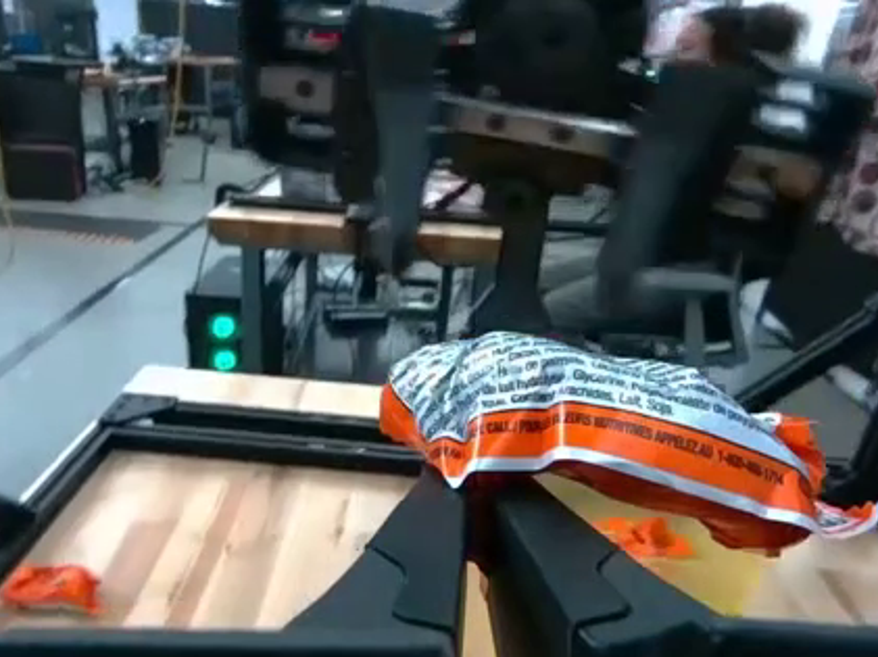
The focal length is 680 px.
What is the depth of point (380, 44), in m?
0.180
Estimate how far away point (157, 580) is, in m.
0.495
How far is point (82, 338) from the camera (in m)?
3.018
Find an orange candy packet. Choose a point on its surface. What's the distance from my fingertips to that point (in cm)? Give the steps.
Where the fingertips would meet: pixel (475, 499), depth ~ 11.0 cm
Orange candy packet: pixel (507, 403), depth ~ 10.0 cm
Ahead = object depth - fingertip depth = 10.0 - 11.0 = -1.0 cm
Right of the fingertips ~ 0.4 cm
Down from the fingertips ~ -1.6 cm
Distance = sqrt(ahead**2 + right**2 + down**2) = sqrt((-1.0)**2 + 0.4**2 + (-1.6)**2) = 1.9 cm
